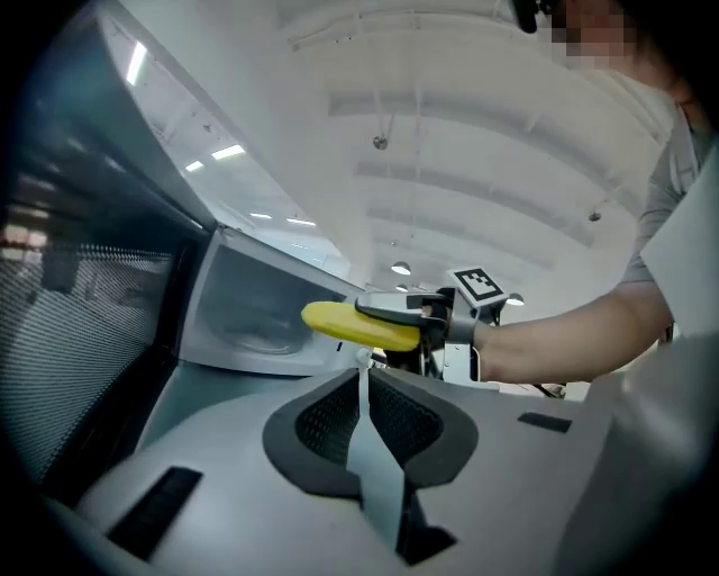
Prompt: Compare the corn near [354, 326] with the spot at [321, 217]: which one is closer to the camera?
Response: The corn near [354, 326]

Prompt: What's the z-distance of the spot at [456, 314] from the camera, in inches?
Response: About 6.7 inches

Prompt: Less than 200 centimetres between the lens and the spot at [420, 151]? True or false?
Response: False

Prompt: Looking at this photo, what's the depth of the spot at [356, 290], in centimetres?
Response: About 40.6 centimetres

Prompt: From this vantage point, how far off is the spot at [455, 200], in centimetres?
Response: About 311.4 centimetres

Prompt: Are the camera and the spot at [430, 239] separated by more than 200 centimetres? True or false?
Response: True

